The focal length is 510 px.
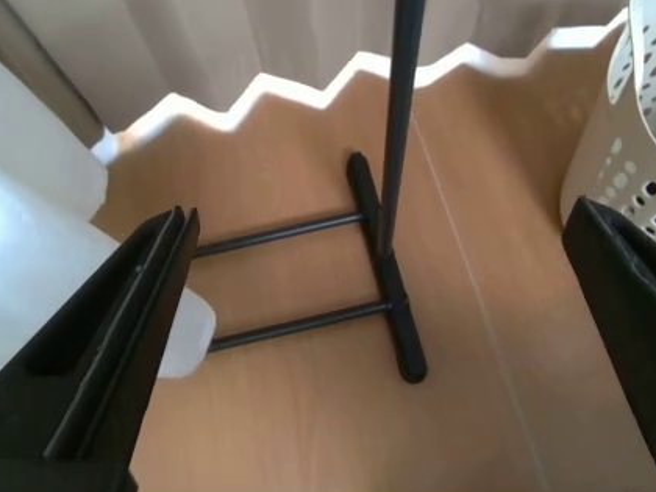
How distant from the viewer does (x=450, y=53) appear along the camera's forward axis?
98.7 cm

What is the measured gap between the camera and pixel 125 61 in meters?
0.84

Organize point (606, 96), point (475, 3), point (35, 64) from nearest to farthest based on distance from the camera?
point (606, 96) → point (35, 64) → point (475, 3)

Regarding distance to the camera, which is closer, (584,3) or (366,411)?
(366,411)

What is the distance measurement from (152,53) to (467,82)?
0.59m

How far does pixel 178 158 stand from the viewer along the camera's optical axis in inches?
37.89

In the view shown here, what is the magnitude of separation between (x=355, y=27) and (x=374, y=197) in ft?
1.01

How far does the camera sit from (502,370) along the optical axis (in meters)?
0.78

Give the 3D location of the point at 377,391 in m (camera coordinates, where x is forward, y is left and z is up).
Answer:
(0.775, -0.076, -0.219)

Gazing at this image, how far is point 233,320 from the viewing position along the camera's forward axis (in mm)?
829

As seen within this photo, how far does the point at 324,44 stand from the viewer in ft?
2.86

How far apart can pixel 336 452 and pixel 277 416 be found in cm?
10.2

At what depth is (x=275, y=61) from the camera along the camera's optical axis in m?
0.93

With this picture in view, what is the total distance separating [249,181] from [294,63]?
22.8 centimetres

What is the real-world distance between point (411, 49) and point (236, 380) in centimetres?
56.5

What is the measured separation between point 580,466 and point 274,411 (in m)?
0.45

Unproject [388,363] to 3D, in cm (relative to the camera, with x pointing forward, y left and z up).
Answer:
(79.1, -9.4, -18.0)

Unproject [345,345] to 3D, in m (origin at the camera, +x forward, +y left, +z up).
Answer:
(0.804, -0.029, -0.155)

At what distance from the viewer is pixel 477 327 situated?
807 mm

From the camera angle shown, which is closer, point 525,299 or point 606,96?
point 606,96

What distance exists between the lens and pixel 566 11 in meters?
0.95

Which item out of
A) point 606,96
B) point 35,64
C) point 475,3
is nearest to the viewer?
point 606,96

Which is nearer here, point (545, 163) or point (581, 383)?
point (581, 383)
